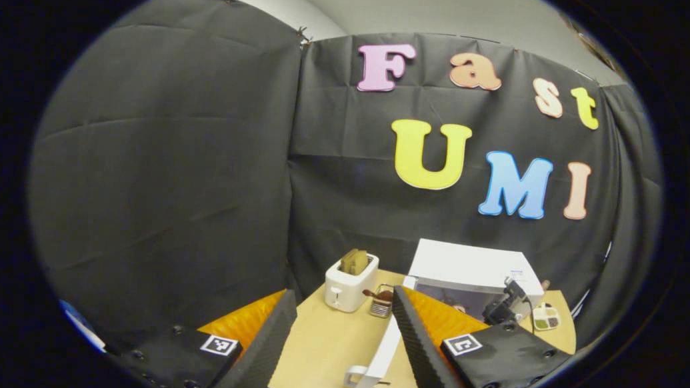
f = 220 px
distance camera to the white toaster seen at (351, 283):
0.64 m
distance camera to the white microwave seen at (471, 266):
0.57 m
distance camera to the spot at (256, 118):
0.86 m
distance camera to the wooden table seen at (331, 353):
0.47 m
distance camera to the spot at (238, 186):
0.82 m
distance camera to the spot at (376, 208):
0.98 m
